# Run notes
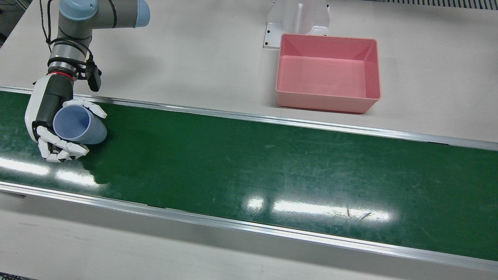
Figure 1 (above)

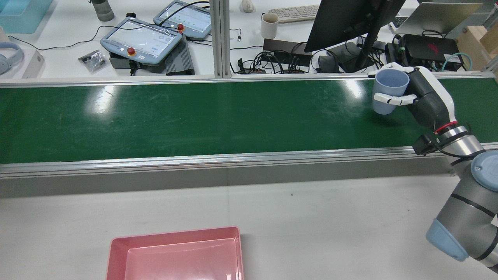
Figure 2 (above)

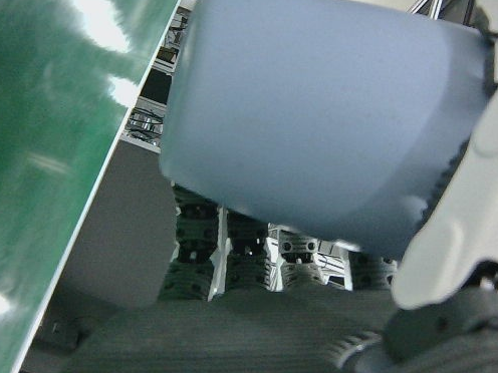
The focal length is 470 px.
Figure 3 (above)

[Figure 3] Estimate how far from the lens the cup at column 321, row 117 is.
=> 9.9 cm.
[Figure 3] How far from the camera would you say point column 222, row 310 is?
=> 9.4 cm.
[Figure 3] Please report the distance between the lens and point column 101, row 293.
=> 62.8 cm.
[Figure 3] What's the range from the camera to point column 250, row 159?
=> 10.7 cm.
